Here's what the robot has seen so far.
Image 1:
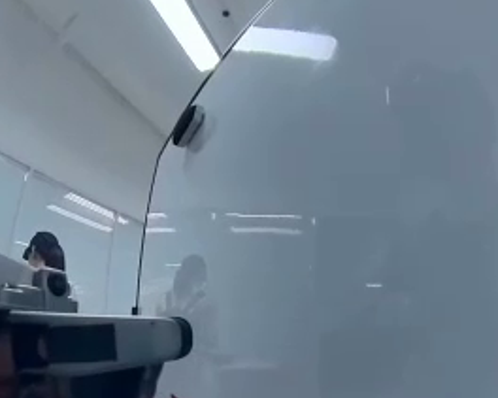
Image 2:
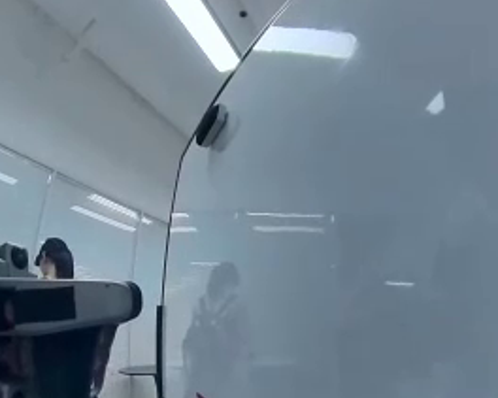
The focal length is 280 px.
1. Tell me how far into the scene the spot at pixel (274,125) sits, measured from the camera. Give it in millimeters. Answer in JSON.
{"value_mm": 453}
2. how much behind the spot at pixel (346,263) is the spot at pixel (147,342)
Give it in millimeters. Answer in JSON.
{"value_mm": 2921}
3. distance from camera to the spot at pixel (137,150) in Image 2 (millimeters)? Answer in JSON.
{"value_mm": 3605}
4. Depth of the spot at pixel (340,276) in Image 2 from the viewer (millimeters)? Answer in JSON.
{"value_mm": 228}
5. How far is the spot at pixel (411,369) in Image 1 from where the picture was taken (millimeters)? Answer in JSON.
{"value_mm": 127}
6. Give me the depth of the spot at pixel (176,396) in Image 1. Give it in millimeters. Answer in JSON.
{"value_mm": 494}
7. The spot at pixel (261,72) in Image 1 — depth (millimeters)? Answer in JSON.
{"value_mm": 508}
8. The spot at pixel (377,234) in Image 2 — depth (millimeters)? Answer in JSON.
{"value_mm": 202}
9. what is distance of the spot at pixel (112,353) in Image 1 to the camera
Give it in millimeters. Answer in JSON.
{"value_mm": 135}
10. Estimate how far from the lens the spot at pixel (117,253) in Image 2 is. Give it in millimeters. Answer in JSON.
{"value_mm": 3343}
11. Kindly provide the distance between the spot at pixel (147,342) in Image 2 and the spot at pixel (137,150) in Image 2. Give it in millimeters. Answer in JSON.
{"value_mm": 2144}
